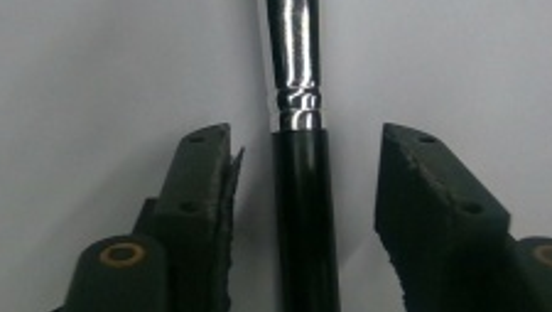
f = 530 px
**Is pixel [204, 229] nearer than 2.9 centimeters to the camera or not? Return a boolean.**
false

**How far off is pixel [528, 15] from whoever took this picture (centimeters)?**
Somewhere near 12.5 centimeters.

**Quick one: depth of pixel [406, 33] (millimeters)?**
Close to 123 millimeters.

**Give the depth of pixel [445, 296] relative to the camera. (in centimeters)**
Its depth is about 7.3 centimeters.

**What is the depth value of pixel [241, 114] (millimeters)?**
Estimated at 119 millimeters.

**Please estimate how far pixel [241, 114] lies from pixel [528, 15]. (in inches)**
It's about 2.8 inches.

